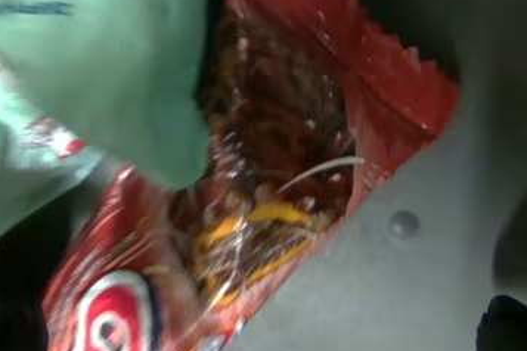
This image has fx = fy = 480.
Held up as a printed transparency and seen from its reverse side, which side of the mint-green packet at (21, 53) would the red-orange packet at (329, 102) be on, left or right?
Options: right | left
left
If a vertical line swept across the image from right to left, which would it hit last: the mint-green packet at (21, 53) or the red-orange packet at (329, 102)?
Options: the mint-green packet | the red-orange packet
the mint-green packet
